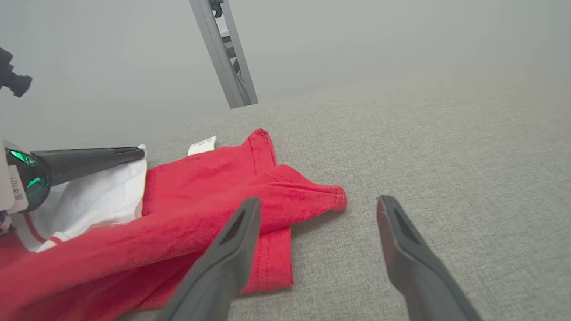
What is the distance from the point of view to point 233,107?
0.728 m

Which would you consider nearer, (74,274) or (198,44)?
(74,274)

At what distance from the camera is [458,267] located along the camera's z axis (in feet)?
0.460

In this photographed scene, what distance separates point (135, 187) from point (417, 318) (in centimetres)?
23.4

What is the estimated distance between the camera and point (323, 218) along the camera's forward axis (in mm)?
186

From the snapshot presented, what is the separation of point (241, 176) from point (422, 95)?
0.220 meters

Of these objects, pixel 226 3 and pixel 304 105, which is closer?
pixel 304 105

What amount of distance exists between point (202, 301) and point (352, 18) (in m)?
0.660

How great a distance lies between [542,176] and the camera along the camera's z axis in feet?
0.580

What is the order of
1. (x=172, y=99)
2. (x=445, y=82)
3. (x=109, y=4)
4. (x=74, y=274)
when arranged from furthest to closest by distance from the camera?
(x=172, y=99) → (x=109, y=4) → (x=445, y=82) → (x=74, y=274)

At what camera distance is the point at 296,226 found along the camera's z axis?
0.184 metres

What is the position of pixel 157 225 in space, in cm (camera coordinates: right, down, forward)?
(-6.3, 3.2, 14.8)

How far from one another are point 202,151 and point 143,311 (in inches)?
6.07

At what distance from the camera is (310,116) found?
1.065 ft

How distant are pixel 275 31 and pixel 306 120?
1.299ft

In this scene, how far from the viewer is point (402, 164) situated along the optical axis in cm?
21.6

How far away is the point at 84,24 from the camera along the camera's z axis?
624mm

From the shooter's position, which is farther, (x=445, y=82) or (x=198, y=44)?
(x=198, y=44)

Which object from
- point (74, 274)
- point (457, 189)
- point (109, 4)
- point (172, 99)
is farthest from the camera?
point (172, 99)

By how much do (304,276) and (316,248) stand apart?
1.9 centimetres

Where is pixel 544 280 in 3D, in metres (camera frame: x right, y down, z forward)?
(0.129, 0.059, 0.125)

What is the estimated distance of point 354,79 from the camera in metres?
0.688

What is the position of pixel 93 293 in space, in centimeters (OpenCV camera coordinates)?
(-9.7, 6.7, 14.8)
